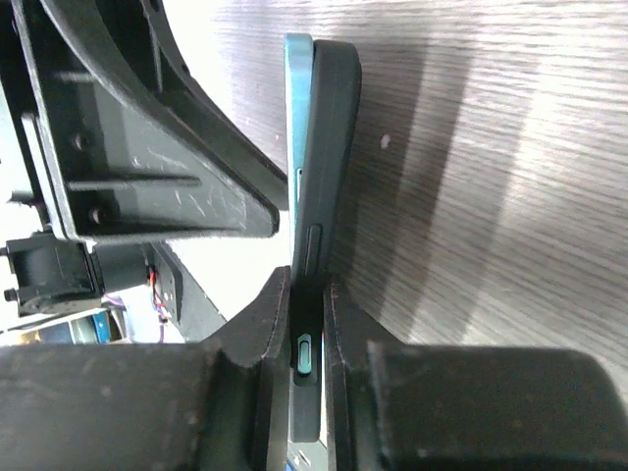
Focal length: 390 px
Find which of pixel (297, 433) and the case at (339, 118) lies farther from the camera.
Probably pixel (297, 433).
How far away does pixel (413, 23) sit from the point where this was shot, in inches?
5.1 in from the camera.
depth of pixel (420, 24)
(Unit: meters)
0.127 m.
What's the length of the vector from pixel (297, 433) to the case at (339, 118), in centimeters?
About 10.5 cm apart.
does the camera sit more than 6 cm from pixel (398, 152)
yep
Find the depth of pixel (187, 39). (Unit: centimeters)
28.1 cm, roughly.
